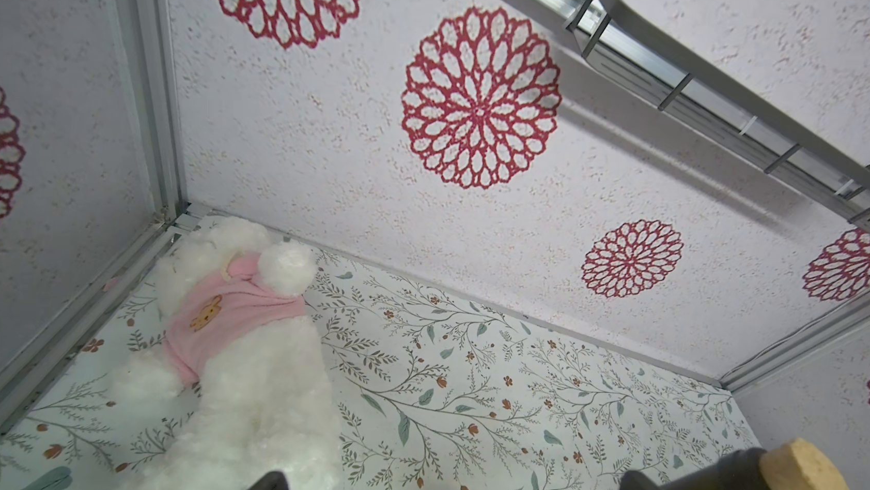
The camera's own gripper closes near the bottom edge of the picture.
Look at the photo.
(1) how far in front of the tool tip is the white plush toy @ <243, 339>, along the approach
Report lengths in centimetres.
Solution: 20.0
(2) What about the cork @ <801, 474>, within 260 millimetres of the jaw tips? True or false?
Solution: True
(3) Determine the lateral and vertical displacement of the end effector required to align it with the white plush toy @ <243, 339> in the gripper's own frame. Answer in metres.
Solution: 0.195 left and 0.090 down
